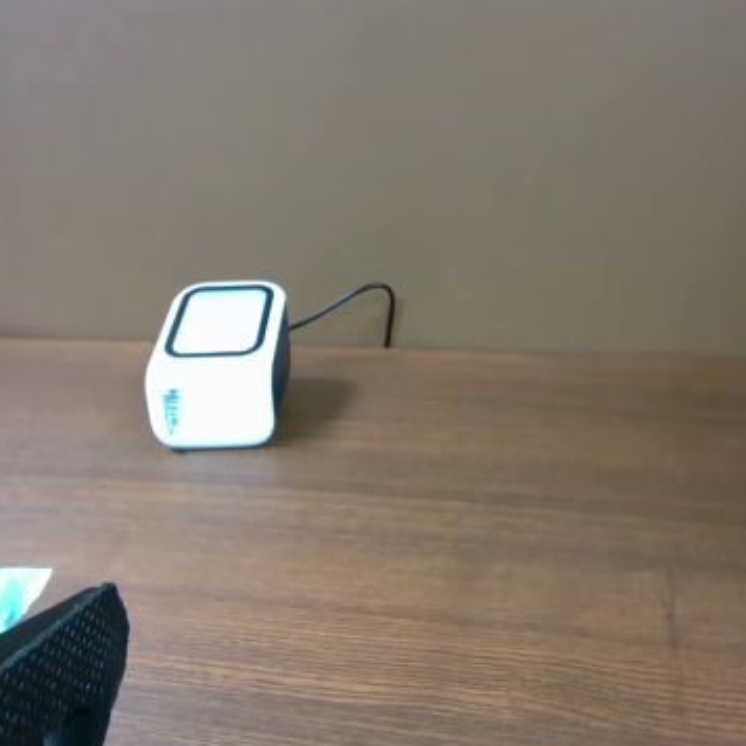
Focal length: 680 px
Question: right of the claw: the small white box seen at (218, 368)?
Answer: No.

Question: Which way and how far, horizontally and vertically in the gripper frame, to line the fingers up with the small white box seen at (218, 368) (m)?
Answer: 0.165 to the left, 0.121 down

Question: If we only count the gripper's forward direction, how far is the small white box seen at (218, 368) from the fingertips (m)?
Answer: 0.357

